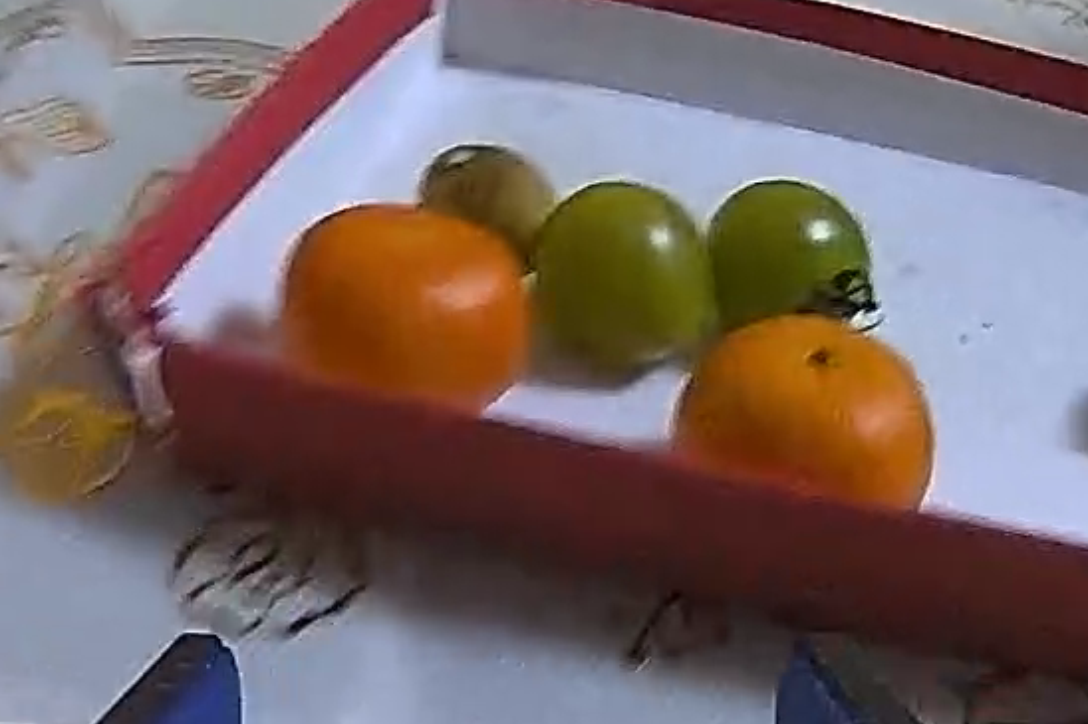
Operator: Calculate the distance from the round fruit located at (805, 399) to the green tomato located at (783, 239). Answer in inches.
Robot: roughly 2.4 inches
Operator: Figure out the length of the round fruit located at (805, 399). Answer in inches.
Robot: roughly 1.6 inches
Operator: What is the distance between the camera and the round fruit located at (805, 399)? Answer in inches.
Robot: roughly 9.1 inches
